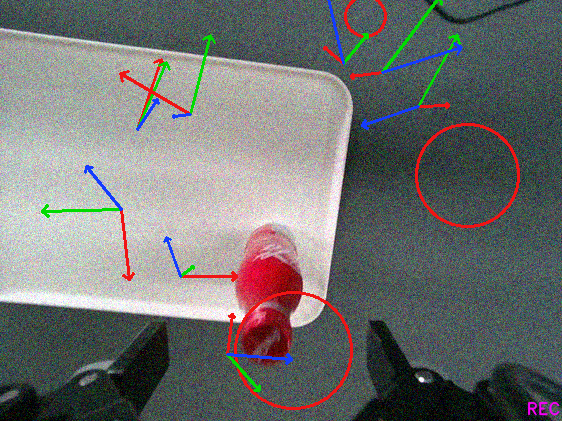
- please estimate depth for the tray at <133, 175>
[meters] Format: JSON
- {"answer_m": 0.324}
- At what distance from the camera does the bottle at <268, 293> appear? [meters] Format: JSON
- {"answer_m": 0.193}
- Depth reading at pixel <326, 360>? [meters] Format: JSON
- {"answer_m": 0.375}
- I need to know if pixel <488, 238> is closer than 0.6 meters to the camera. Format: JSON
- {"answer": true}
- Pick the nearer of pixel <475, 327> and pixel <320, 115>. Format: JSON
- {"answer": "pixel <320, 115>"}
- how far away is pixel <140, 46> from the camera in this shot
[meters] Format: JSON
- {"answer_m": 0.303}
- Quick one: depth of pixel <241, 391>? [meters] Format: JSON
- {"answer_m": 0.378}
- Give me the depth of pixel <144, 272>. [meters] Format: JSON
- {"answer_m": 0.343}
